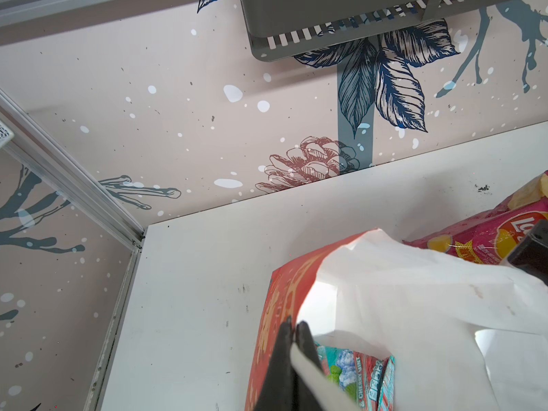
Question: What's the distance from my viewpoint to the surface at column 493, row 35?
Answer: 40.6 cm

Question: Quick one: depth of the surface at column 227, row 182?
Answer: 57.2 cm

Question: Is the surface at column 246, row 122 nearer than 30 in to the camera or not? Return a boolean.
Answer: true

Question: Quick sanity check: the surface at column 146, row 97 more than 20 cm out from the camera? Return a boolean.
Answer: true

